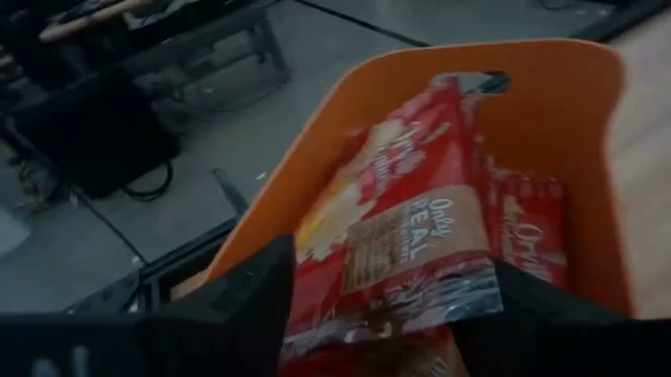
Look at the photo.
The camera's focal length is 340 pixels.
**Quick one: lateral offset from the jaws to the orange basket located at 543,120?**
Maybe 14.4 cm to the right.

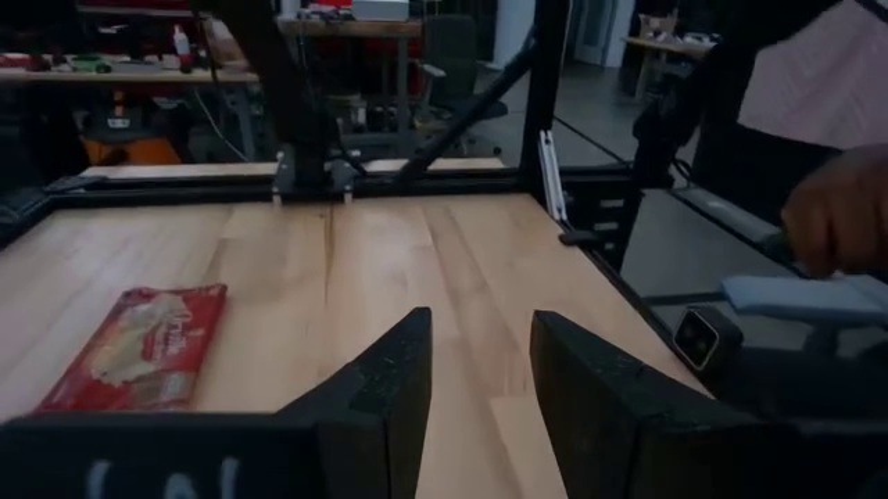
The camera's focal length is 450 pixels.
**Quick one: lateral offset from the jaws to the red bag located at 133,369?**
Maybe 27.4 cm to the left.

